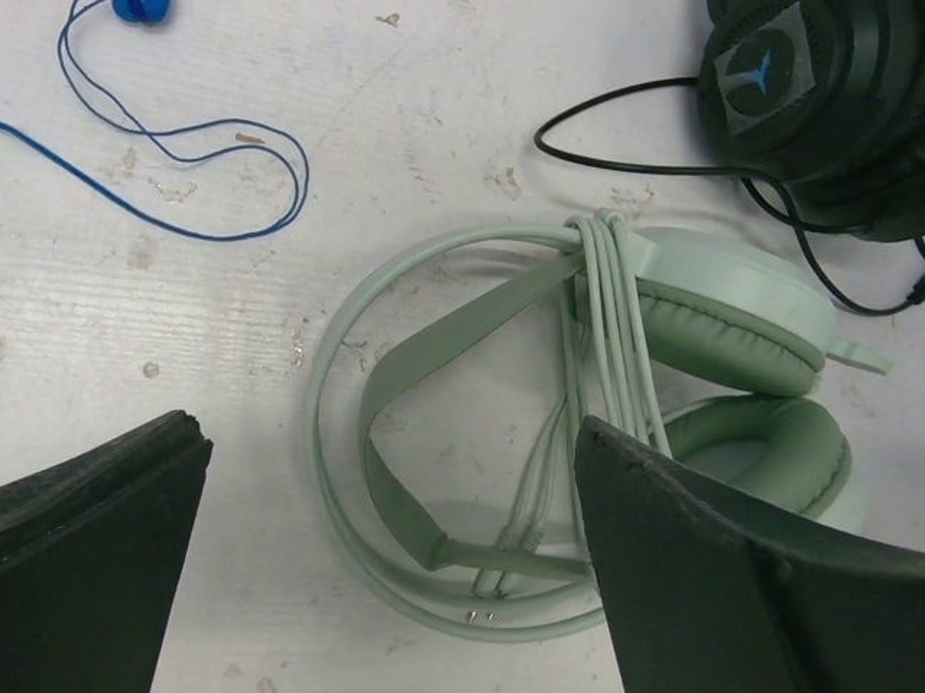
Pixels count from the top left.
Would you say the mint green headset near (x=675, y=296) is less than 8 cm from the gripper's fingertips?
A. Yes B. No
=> B. No
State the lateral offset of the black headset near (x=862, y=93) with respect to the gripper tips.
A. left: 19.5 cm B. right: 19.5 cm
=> B. right: 19.5 cm
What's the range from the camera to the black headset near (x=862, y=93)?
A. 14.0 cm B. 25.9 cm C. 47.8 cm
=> B. 25.9 cm
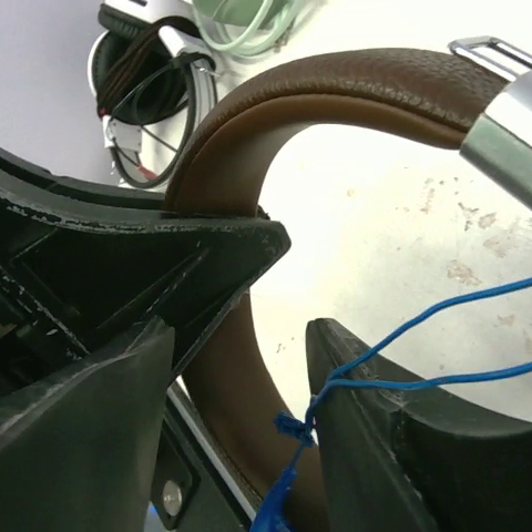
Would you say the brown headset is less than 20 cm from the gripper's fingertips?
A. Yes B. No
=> A. Yes
